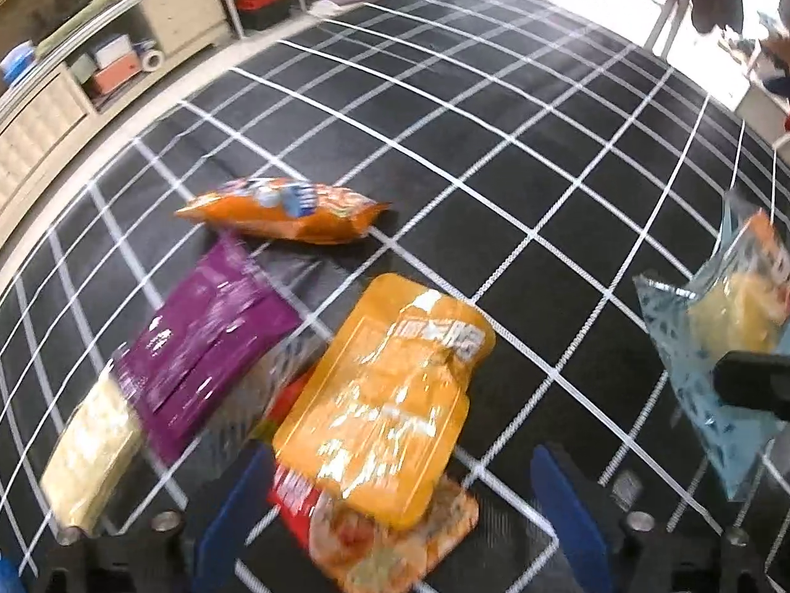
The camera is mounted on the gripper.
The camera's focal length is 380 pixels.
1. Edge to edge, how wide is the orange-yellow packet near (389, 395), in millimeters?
60 millimeters
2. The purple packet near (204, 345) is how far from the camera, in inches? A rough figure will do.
5 inches
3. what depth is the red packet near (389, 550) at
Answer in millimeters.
126 millimeters
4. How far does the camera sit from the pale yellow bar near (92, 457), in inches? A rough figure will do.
5 inches
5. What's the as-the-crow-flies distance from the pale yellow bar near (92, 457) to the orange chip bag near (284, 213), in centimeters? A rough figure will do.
15 centimeters
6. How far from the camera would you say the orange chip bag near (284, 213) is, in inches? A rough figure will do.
6 inches
